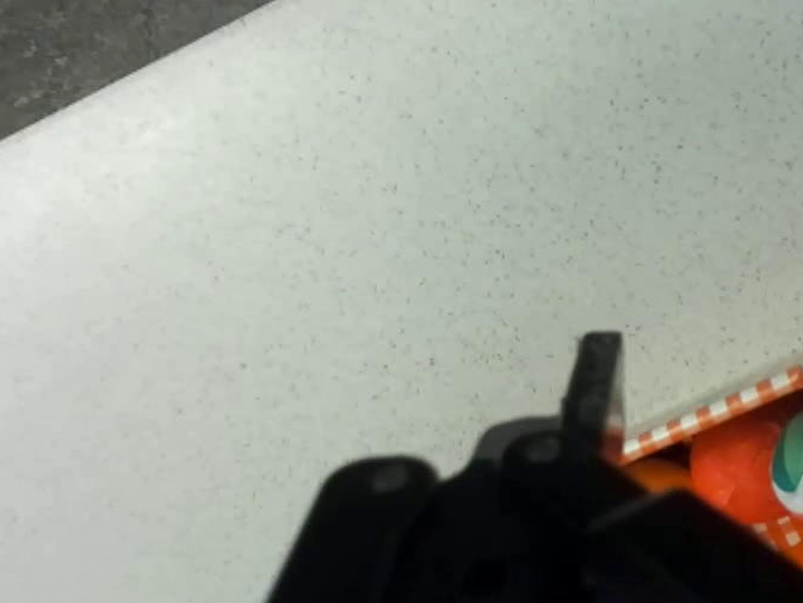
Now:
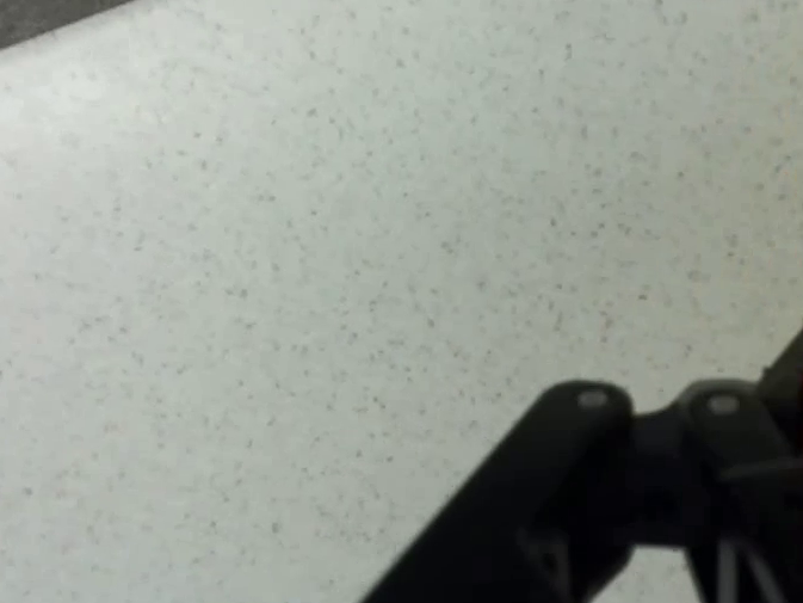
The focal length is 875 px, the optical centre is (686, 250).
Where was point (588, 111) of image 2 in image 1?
[627, 21]
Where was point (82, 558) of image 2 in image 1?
[280, 417]
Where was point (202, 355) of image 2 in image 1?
[362, 243]
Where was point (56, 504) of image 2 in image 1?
[258, 378]
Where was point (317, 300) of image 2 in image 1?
[445, 188]
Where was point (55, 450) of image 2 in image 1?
[255, 335]
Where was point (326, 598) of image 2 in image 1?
[468, 416]
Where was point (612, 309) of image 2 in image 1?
[658, 161]
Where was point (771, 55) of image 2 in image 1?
out of view
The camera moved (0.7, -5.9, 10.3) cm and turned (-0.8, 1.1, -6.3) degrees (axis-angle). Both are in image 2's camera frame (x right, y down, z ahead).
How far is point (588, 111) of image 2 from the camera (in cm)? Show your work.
Same point in image 1: (627, 21)
Lens distortion: small
Without the rotation = (627, 21) rotated by (0.8, -1.1, 6.3) degrees = (636, 2)
Shift in y = 2 − 111 = -109 px
Pixels from centre = 2 − 250 = -248 px
Depth = (focal length × move down − pixels from centre × move ahead) ÷ shift = (875 × (-5.9) − (-248) × 10.3) ÷ (-109) = (-5162.5 − (-2554.4)) ÷ (-109) = -2608.1 ÷ (-109) = 23.9 cm
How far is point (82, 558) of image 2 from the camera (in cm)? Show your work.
Same point in image 1: (280, 417)
Lens distortion: small
Without the rotation = (280, 417) rotated by (0.8, -1.1, 6.3) degrees = (245, 359)
Shift in y = 359 − 558 = -199 px
Pixels from centre = 359 − 250 = 109 px
Depth = (focal length × move down − pixels from centre × move ahead) ÷ shift = (875 × (-5.9) − 109 × 10.3) ÷ (-199) = (-5162.5 − 1122.7) ÷ (-199) = -6285.2 ÷ (-199) = 31.6 cm
